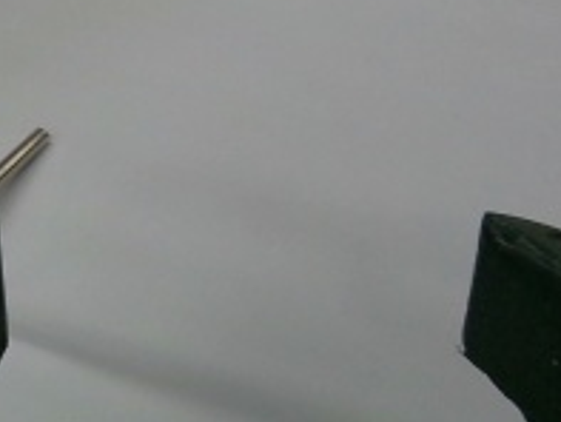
Does the camera see the surface at (525, 212) at a greater distance than the surface at (177, 295)?
(1) Yes (2) No
1
Depth reading at the pin near (7, 166)?
(1) 0.193 meters (2) 0.097 meters (3) 0.388 meters
1
How far off is the pin near (7, 166) from the surface at (417, 195)?
(1) 0.230 meters (2) 0.134 meters
2
how far between the surface at (257, 223) and the surface at (286, 29)
(1) 0.104 meters (2) 0.173 meters
1
Depth of the surface at (32, 1) from the viewer?
(1) 0.256 meters (2) 0.140 meters
1
